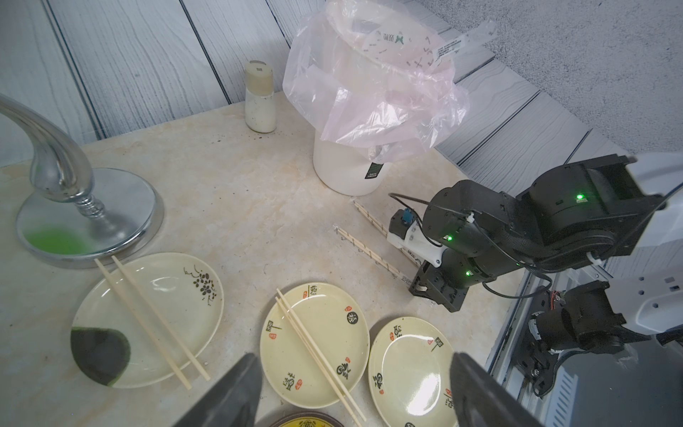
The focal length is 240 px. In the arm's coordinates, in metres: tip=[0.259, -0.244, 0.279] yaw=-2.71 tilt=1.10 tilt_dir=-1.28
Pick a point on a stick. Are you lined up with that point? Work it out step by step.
Stick: at (107, 276)
Where the gripper would land if it went straight down: (293, 391)
Offset right in the image ≈ -0.242 m
Offset up in the image ≈ 0.108 m
Image right, in the arm's axes = (cos(yaw), sin(yaw)) = (cos(-2.71), sin(-2.71)) = (-0.908, -0.418)
Image up, in the arm's axes = (-sin(yaw), cos(yaw)) = (0.418, -0.908)
Move = offset right × image right + offset up × image up = -0.242 × (-0.908, -0.418) + 0.108 × (0.418, -0.908) = (0.265, 0.003) m
Goal = tip + move = (0.259, -0.244) + (0.265, 0.003) = (0.524, -0.241) m
Length of the move = √(0.265² + 0.003²) = 0.265 m
Lined up (within 0.02 m)? 0.265 ≥ 0.02, so no
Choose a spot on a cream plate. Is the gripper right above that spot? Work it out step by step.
Cream plate: at (328, 312)
Where the gripper would land if it went straight down: (293, 391)
Offset right in the image ≈ 0.040 m
Offset up in the image ≈ 0.094 m
Image right, in the arm's axes = (cos(yaw), sin(yaw)) = (cos(-2.71), sin(-2.71)) = (-0.908, -0.418)
Image up, in the arm's axes = (-sin(yaw), cos(yaw)) = (0.418, -0.908)
Move = offset right × image right + offset up × image up = 0.040 × (-0.908, -0.418) + 0.094 × (0.418, -0.908) = (0.003, -0.102) m
Goal = tip + move = (0.259, -0.244) + (0.003, -0.102) = (0.262, -0.346) m
Length of the move = √(0.003² + (-0.102)²) = 0.102 m
Lined up (within 0.02 m)? 0.102 ≥ 0.02, so no
